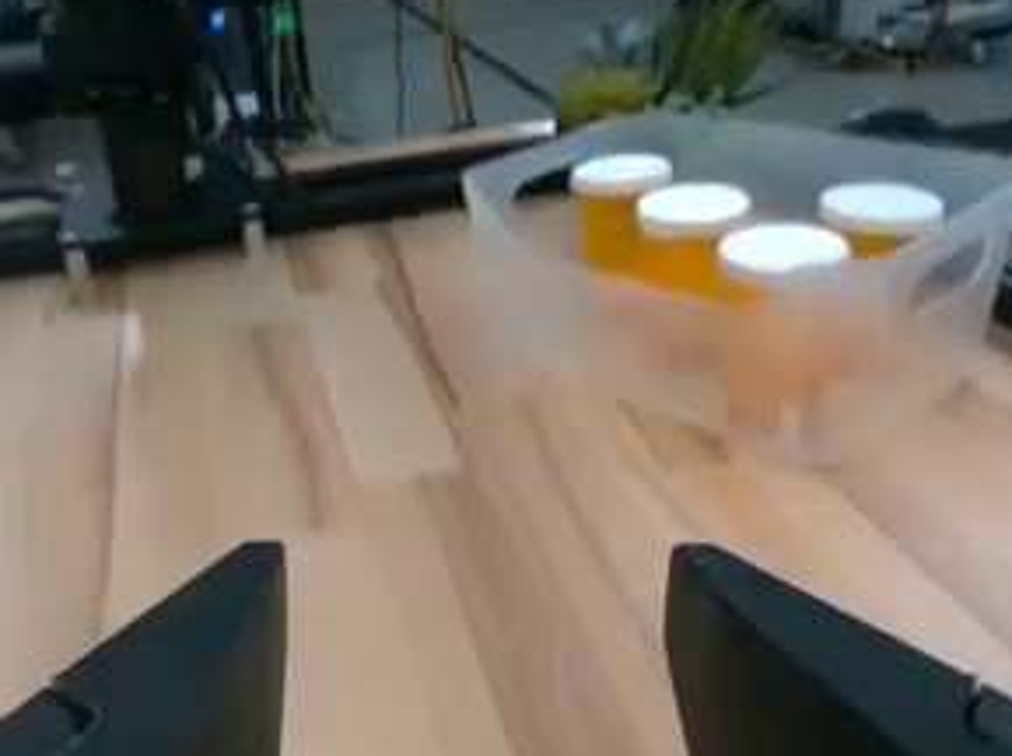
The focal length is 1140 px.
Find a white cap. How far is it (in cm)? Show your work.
Location: (691, 208)
Endpoints: (639, 210), (747, 210)
Size in pixels = 747 − 639 = 108 px
Physical size ≈ 4.3 cm
Depth = focal length × physical size / size in pixels = 1140 × 4.3 / 108 = 45.4 cm
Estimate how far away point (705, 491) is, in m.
0.404
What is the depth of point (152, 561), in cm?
40.1
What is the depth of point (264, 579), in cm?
9.6
